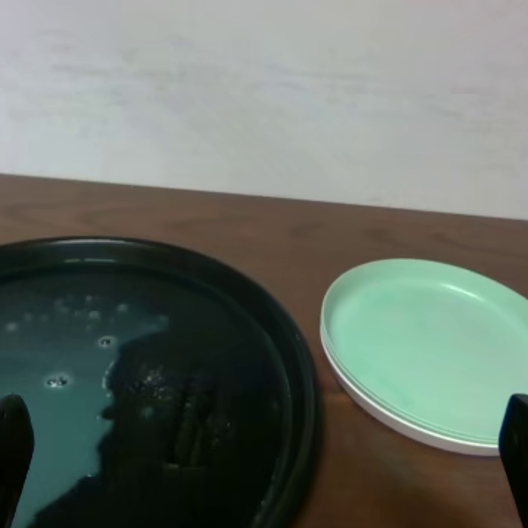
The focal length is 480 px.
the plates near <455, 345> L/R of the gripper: Right
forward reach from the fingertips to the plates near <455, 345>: 24.3 cm
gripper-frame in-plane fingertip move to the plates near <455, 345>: 15.4 cm right; 14.4 cm down
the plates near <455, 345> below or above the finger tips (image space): Above
